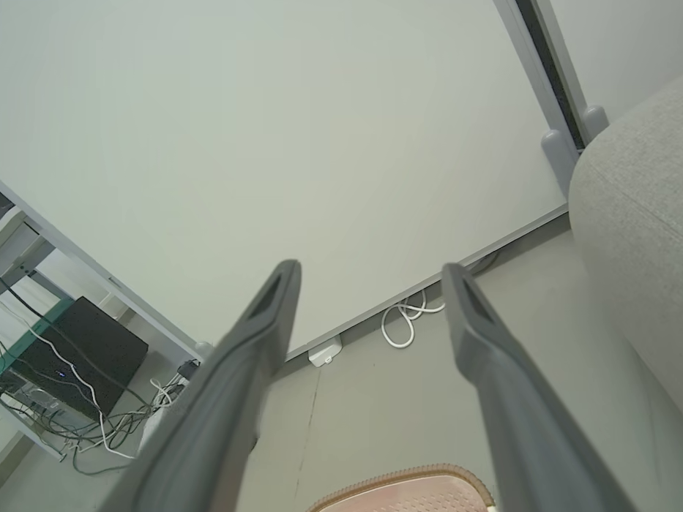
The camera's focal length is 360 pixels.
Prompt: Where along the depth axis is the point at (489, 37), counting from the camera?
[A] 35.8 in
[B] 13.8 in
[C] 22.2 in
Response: [C] 22.2 in

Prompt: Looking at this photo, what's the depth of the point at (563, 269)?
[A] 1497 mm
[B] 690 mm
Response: [B] 690 mm

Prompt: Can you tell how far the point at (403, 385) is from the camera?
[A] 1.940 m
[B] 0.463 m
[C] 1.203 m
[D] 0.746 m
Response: [D] 0.746 m

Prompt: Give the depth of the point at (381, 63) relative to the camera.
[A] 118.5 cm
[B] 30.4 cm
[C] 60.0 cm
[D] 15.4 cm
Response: [C] 60.0 cm

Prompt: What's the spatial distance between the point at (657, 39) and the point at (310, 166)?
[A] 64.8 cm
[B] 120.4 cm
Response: [A] 64.8 cm

